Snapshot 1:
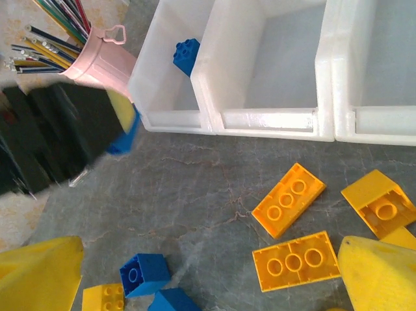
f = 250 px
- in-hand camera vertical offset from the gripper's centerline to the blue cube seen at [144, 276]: Down by 15 cm.
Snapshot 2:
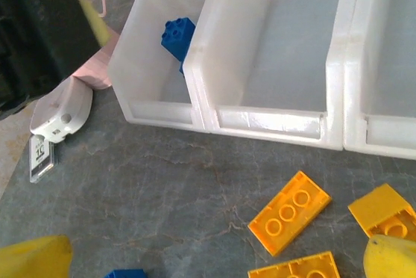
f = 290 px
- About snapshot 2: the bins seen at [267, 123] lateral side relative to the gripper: Right.
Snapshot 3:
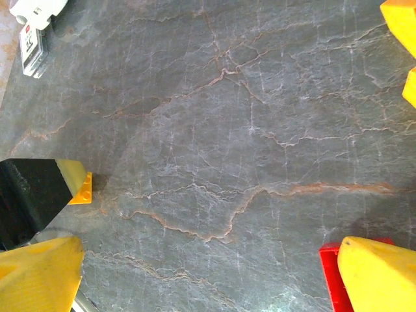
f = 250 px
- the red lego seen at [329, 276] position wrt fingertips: Right by 6 cm, then down by 3 cm, then forward by 1 cm.
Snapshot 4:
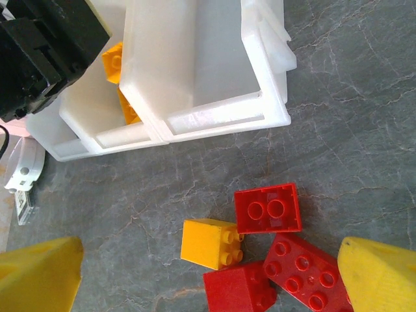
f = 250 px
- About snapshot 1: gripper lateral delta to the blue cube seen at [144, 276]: Left by 7 cm.
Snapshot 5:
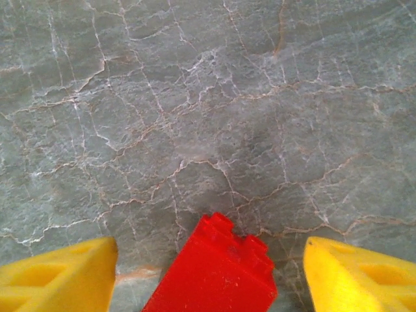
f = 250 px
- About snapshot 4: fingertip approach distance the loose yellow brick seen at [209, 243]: 8 cm.
